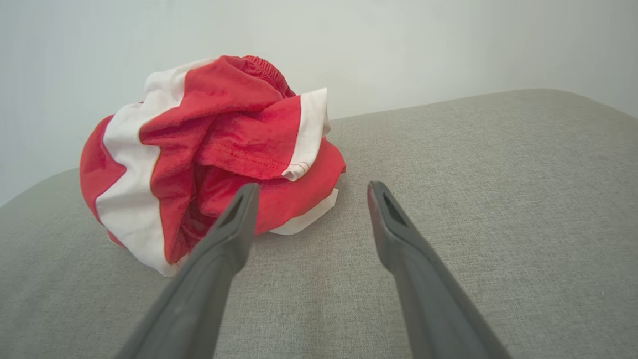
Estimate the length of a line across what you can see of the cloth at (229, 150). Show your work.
Real size ≈ 19.2 cm
Edges: (85, 201), (327, 117)
Size in the image = √((327 − 85)² + (201 − 117)²) = 256 px
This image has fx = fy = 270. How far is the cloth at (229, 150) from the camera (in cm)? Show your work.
Depth = focal length × real size ÷ size in the image = 270 × 19.2 ÷ 256 = 20.2 cm
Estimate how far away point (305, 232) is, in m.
0.24
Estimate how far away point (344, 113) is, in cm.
62.6
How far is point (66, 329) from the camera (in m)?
0.21
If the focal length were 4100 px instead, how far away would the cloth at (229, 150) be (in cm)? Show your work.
Depth = focal length × real size ÷ size in the image = 4100 × 19.2 ÷ 256 = 307.5 cm
